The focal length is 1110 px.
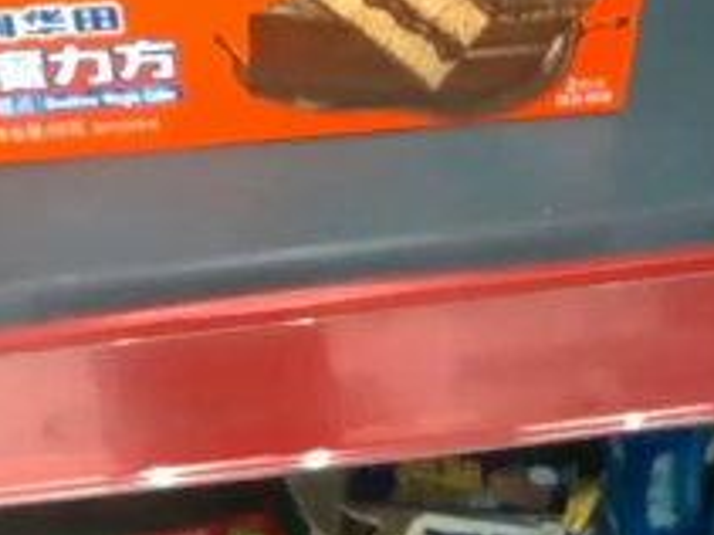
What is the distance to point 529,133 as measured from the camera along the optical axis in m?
0.28

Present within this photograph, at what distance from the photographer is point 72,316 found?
0.24 metres

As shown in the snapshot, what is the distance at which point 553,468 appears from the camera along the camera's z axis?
528 mm

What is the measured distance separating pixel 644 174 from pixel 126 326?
0.13 metres

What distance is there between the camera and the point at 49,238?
0.25 meters

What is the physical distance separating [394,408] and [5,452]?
3.46 inches

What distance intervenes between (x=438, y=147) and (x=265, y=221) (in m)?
0.05

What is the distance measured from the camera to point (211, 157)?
0.914ft

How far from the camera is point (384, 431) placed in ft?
0.83

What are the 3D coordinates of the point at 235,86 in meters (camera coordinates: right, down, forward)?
(-0.030, -0.045, 0.271)

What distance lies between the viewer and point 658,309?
255mm

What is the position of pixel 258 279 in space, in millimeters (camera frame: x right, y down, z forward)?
(-22, 3, 248)

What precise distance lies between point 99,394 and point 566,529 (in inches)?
12.79

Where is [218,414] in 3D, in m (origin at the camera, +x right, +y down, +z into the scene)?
(-0.031, 0.033, 0.246)

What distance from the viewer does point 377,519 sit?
0.52m

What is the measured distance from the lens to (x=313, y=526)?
0.53 metres
